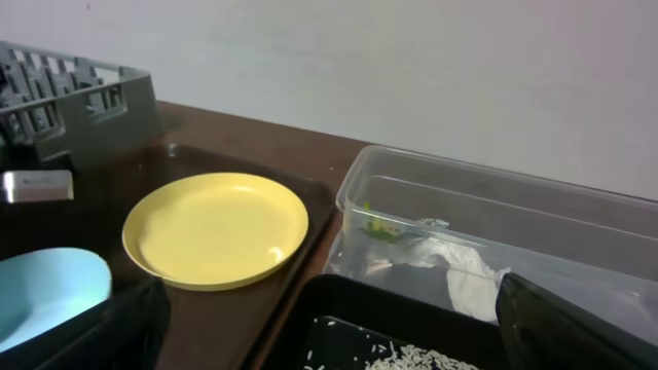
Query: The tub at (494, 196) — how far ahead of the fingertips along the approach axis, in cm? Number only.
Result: 23.5
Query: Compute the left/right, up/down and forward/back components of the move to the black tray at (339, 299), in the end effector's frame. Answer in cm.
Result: right by 1.1 / down by 13.1 / forward by 14.0
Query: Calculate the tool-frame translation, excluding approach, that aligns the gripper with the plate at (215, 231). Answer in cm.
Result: left by 12.1 / down by 12.5
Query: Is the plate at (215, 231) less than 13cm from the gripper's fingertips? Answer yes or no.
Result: No
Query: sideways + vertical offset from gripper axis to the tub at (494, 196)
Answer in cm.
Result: right by 17.1 / down by 8.3
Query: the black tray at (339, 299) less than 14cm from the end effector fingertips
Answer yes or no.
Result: No
